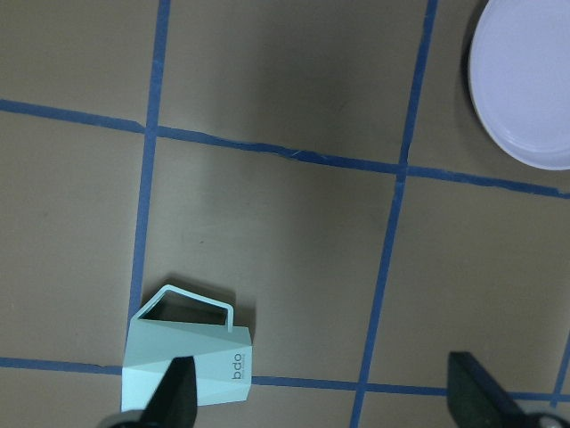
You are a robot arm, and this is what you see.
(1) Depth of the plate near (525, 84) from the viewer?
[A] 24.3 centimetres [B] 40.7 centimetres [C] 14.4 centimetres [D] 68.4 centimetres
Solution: B
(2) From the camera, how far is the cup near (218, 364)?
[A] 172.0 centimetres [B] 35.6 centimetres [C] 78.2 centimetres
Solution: B
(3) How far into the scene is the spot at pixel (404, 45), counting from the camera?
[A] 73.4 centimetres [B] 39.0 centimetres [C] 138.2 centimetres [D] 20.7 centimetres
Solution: B
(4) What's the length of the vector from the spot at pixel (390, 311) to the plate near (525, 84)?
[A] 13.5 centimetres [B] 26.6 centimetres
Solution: B
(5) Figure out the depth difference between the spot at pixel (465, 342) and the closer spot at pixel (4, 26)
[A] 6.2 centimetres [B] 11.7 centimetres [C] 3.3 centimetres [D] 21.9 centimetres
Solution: B
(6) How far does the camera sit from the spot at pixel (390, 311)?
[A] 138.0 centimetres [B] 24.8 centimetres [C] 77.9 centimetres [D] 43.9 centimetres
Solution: D
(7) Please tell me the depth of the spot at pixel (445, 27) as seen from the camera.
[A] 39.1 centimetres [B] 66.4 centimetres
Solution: A
